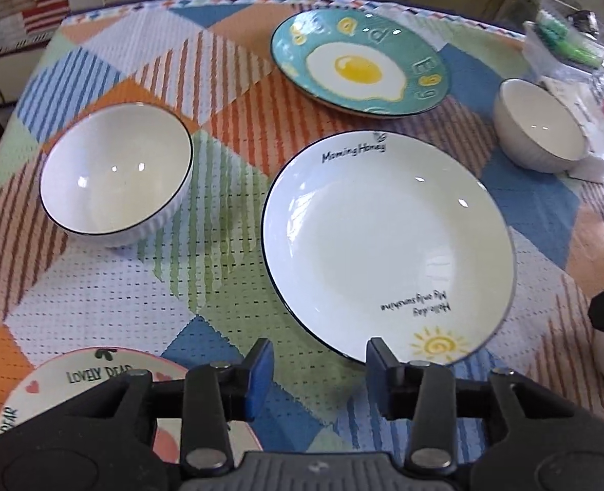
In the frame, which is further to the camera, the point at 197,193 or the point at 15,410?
the point at 197,193

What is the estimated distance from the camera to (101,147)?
26.6 centimetres

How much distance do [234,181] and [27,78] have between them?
1.43m

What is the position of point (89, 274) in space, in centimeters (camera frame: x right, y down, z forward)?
(-16.4, 2.1, 26.2)

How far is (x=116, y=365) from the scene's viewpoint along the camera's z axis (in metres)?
0.21

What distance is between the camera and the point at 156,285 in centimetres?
26.6

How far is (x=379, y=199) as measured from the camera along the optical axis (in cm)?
31.3

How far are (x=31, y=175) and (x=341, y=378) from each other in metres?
0.33

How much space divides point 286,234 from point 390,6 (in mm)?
437

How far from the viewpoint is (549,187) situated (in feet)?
1.19

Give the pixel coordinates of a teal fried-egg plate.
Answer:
[359,69]

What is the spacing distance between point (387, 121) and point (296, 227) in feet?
0.55

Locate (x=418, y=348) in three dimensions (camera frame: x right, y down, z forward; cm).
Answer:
(8.1, 7.2, 25.2)

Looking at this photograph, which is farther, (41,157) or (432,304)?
(41,157)

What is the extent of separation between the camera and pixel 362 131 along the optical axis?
1.022ft

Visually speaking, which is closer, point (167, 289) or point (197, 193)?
point (167, 289)

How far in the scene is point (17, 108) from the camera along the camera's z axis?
0.33 meters

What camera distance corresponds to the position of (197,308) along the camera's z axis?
0.863 feet
